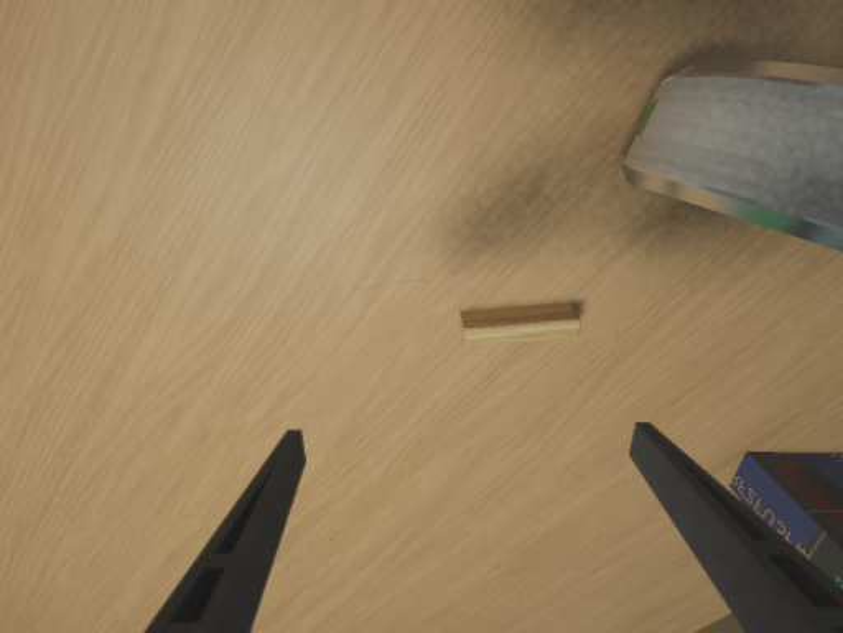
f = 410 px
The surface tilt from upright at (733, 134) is 32°.
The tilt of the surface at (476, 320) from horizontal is 88°.
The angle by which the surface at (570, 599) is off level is 0°.
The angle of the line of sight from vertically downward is 26°.
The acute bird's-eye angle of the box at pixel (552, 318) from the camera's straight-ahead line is 87°.
